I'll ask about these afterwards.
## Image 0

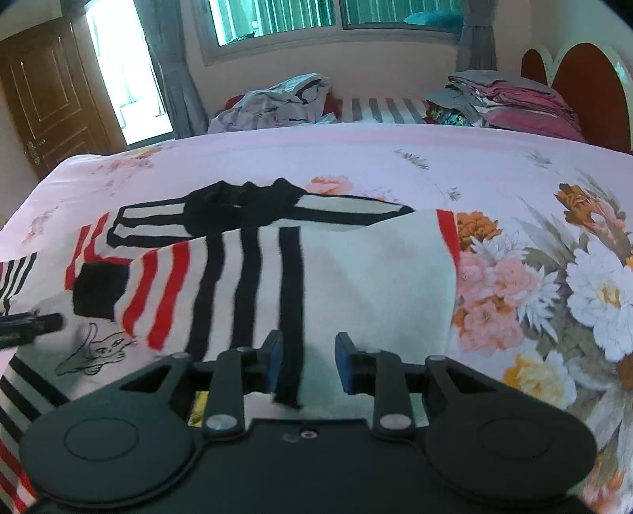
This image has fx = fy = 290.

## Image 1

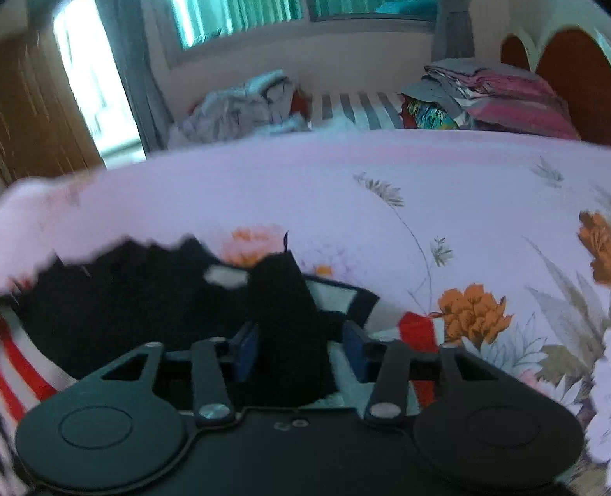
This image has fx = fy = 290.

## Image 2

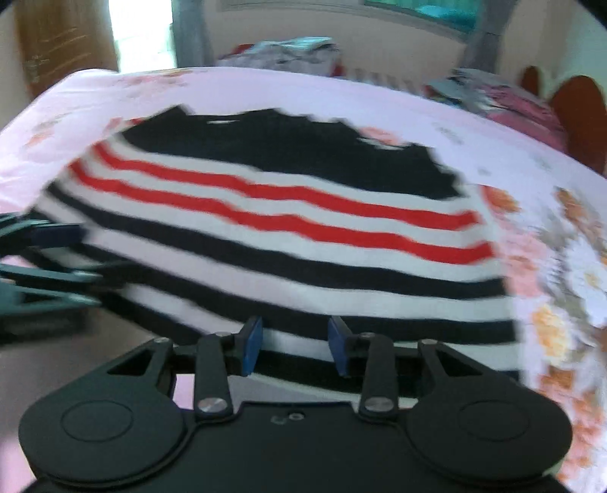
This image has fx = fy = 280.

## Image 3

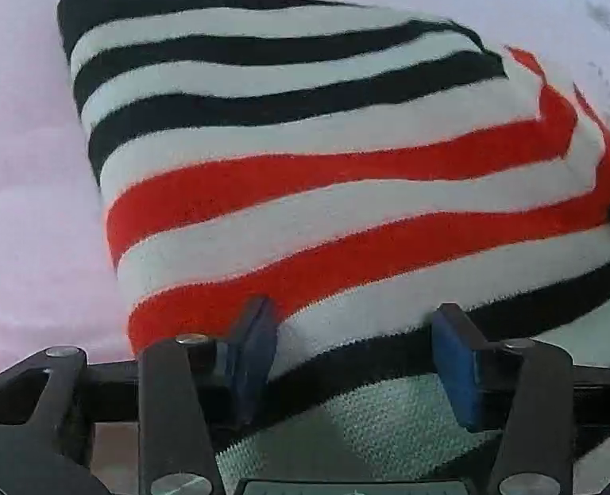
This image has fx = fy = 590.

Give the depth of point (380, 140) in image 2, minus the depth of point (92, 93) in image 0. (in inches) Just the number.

-51.0

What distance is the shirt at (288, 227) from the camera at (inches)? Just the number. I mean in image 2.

8.2

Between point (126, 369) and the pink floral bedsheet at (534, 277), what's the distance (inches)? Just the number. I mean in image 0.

14.4

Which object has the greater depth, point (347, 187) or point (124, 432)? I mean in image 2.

point (347, 187)

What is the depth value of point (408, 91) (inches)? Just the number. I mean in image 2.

49.9

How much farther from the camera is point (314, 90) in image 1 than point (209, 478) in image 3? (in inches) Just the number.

56.2

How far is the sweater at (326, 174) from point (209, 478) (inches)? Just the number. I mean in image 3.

4.9

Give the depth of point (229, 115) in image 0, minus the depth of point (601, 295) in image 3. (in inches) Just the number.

38.3

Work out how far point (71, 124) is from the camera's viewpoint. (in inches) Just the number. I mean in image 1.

65.6

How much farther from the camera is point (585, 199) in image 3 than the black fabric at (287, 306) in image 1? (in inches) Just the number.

1.9

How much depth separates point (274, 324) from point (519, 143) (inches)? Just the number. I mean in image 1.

6.1

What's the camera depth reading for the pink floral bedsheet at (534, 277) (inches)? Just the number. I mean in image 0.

8.3

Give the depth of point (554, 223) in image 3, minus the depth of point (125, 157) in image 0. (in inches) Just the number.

-13.8

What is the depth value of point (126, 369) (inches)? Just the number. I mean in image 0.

7.9

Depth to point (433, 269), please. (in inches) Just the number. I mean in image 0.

8.5

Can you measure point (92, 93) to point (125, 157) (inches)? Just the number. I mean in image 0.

84.8

